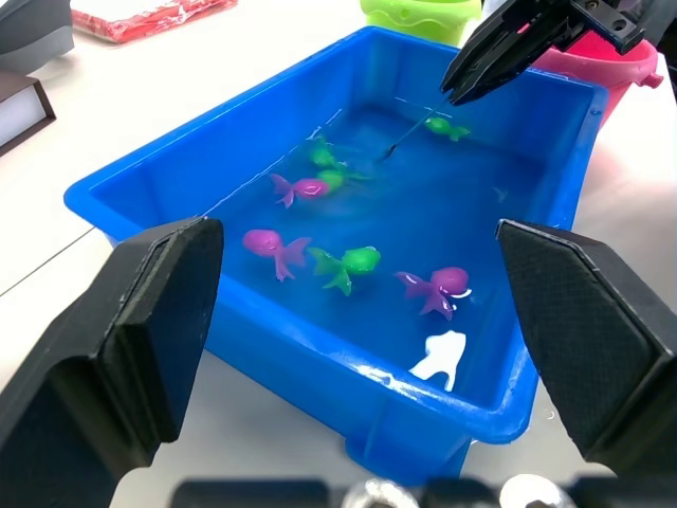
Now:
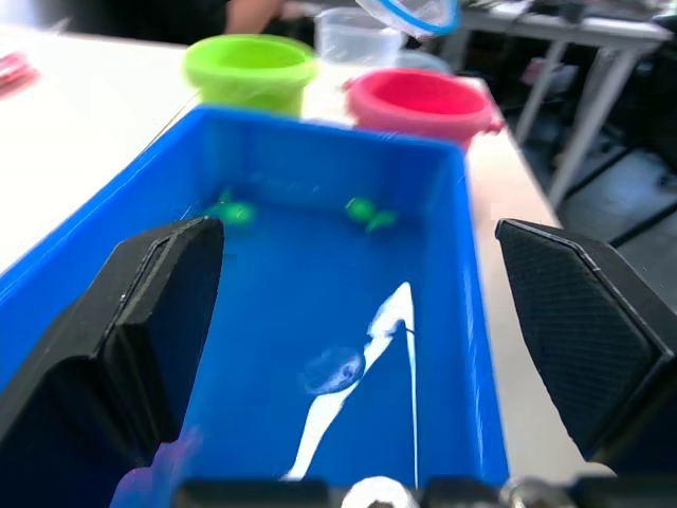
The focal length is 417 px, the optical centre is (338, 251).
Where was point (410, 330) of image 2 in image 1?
hidden
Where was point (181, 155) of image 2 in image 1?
[344, 66]
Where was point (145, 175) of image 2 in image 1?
[313, 75]
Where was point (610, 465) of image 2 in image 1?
on the gripper
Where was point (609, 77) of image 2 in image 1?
out of view
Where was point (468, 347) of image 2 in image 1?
hidden
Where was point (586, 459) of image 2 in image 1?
on the gripper
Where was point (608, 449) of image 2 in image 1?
on the gripper
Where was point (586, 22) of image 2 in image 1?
out of view
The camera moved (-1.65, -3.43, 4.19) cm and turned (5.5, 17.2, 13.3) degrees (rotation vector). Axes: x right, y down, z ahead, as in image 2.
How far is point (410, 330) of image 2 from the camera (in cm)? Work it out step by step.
Same point in image 1: hidden, so can't triangulate
Depth ≈ 23.2 cm
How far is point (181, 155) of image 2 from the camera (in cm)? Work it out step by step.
Same point in image 1: (344, 66)
Lens distortion: small
Without the rotation = (344, 66) rotated by (-5.5, -17.2, -13.3) degrees = (179, 121)
Shift in y = 121 - 155 = -34 px
Pixels from centre = 121 - 251 = -130 px
Depth = (focal length × move down - pixels from centre × move ahead) / shift = (417 × (-3.43) - (-130) × 4.19) / (-34) = (-1430.31 - (-544.7)) / (-34) = -885.61 / (-34) = 26.0 cm
